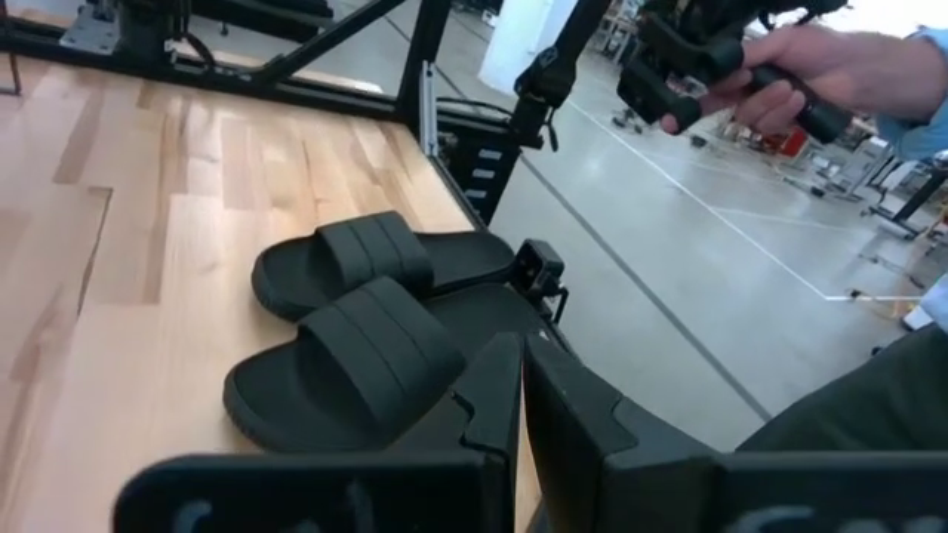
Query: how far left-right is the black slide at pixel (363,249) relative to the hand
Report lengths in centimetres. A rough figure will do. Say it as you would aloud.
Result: ten centimetres to the left
